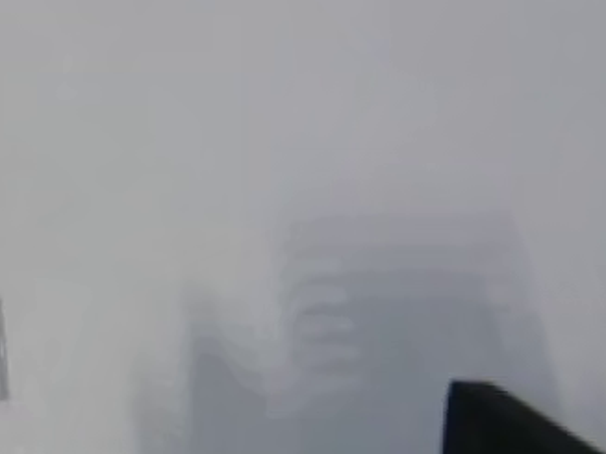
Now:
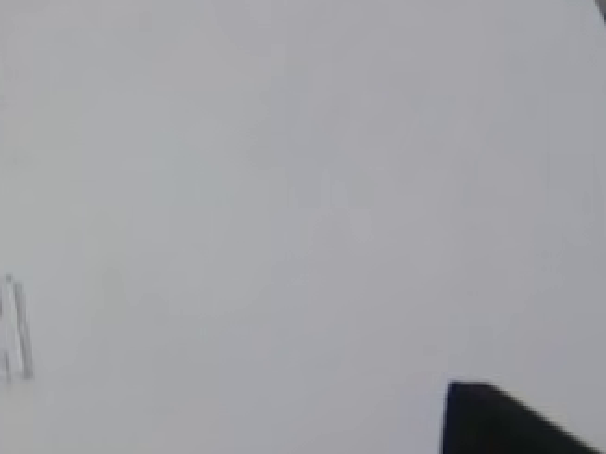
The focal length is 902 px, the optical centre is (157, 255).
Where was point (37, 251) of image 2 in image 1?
out of view
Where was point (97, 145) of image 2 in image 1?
out of view
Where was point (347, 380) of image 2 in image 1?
out of view
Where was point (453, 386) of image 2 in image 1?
on the gripper
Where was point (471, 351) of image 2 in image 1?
out of view
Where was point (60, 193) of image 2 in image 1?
out of view
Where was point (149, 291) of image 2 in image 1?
out of view
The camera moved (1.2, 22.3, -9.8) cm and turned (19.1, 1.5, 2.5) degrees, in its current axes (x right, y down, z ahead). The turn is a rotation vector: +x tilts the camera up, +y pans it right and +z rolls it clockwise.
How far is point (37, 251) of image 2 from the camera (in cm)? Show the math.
Same point in image 1: out of view, so can't triangulate
Depth by eye ~ 35.1 cm
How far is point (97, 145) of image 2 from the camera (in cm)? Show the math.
Same point in image 1: out of view, so can't triangulate
Depth by eye ~ 37.3 cm
